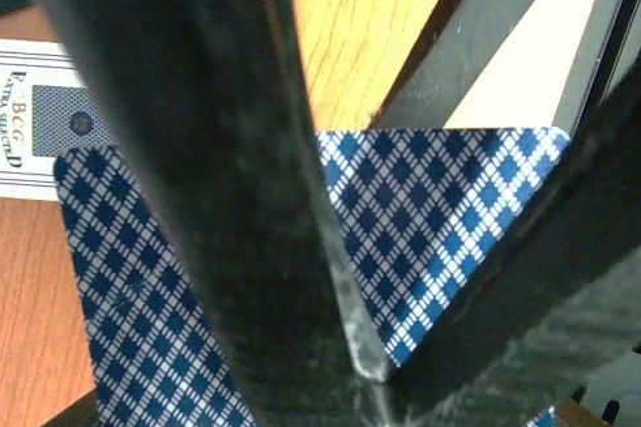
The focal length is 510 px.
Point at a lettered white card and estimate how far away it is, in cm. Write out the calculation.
Position in the image: (4, 119)
Edge pixels: (30, 42), (30, 199)
Span in pixels = 199 - 42 = 157 px
True span ≈ 6.3 cm
Distance = focal length * true span / span in pixels = 510 * 6.3 / 157 = 20.5 cm
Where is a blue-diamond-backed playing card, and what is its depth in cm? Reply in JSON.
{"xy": [172, 328], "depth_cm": 6.6}
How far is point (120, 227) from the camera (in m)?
0.06
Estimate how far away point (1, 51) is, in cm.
20.3
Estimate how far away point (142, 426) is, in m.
0.07
